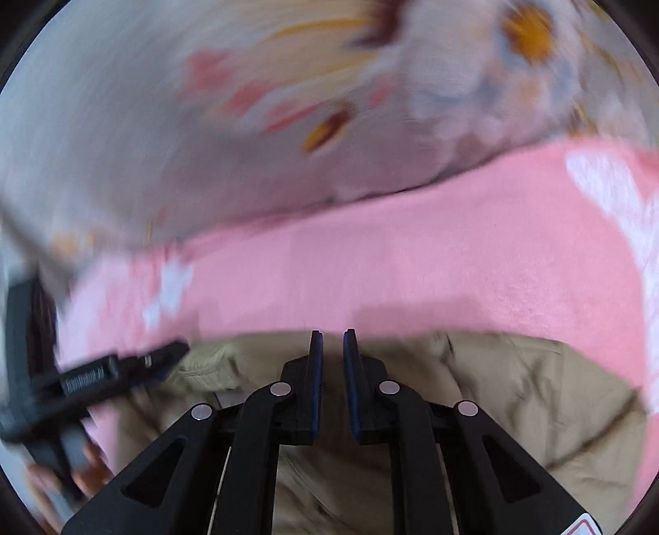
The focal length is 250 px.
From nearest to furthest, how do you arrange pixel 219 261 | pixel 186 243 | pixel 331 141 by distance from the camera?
pixel 331 141 < pixel 219 261 < pixel 186 243

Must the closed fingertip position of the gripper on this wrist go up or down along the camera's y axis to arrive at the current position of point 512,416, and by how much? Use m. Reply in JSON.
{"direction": "down", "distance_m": 0.028}

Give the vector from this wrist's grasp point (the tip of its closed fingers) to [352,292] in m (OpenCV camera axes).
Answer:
(0.015, -0.024, 0.066)

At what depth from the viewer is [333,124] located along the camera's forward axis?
165 mm

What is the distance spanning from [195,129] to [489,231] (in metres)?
0.245

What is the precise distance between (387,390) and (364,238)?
16.8cm

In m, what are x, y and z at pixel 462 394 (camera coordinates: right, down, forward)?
(0.063, 0.057, 0.103)

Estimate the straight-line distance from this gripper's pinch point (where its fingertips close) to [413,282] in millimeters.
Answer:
82

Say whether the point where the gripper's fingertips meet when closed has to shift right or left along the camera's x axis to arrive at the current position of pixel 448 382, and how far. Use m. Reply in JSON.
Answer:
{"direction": "right", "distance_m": 0.055}

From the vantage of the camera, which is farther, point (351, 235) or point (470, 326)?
point (351, 235)

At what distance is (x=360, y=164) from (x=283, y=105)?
3.48 inches

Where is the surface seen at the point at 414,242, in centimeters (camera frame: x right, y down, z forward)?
(6.8, -2.8, 20.1)

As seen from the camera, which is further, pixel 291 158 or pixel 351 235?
pixel 351 235

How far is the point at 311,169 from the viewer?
214 mm

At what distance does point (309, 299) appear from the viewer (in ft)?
0.686

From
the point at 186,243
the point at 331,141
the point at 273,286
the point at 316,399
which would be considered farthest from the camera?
the point at 186,243

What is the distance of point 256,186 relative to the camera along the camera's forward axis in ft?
0.772

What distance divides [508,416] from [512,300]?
7.8 centimetres

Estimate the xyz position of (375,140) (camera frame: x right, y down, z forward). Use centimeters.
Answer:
(3.5, -10.9, 18.3)

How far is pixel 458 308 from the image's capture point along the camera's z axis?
0.489ft

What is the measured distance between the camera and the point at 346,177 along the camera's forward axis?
8.93 inches

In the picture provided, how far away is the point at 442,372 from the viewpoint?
4.32 inches

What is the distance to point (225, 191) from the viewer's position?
0.787 feet

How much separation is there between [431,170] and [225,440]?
25.8 cm

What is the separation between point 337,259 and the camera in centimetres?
22.2

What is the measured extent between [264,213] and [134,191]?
170 millimetres

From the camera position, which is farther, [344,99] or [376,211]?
[376,211]
